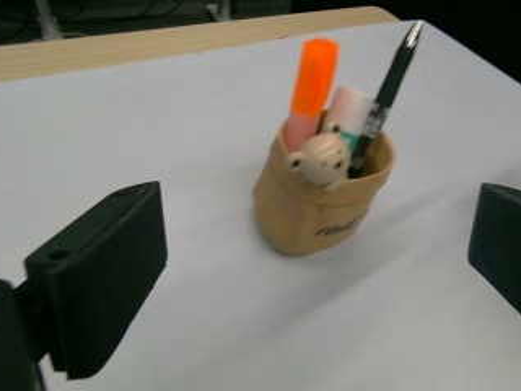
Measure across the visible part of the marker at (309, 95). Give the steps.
True size ≈ 2.0 cm
Endpoints: (293, 91), (326, 99)
Apparent size = √((326 − 293)² + (99 − 91)²) = 34 px
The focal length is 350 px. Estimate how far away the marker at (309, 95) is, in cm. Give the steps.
Depth = focal length × true size ÷ apparent size = 350 × 2.0 ÷ 34 = 20.6 cm
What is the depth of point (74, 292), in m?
0.062
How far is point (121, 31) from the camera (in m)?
1.528
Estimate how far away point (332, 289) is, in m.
0.242
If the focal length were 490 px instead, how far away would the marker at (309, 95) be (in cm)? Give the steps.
Depth = focal length × true size ÷ apparent size = 490 × 2.0 ÷ 34 = 28.8 cm
